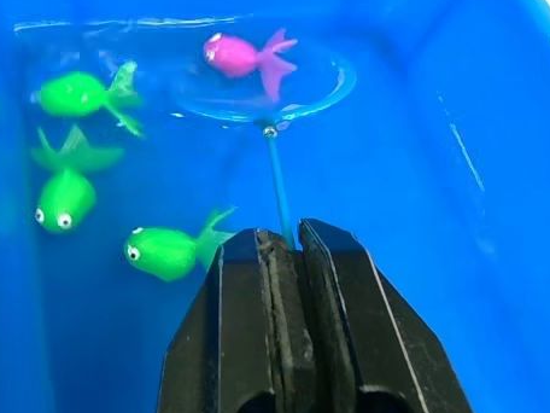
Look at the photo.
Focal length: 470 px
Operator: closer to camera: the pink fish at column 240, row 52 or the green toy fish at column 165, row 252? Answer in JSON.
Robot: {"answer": "green toy fish"}
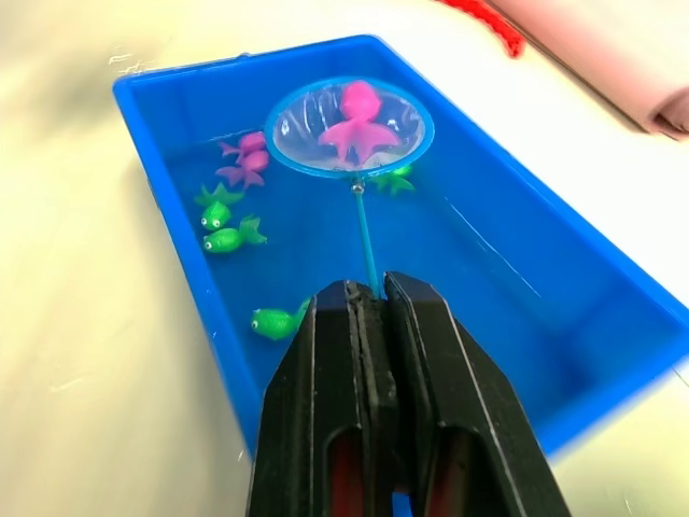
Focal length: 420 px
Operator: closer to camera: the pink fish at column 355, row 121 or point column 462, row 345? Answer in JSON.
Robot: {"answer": "point column 462, row 345"}
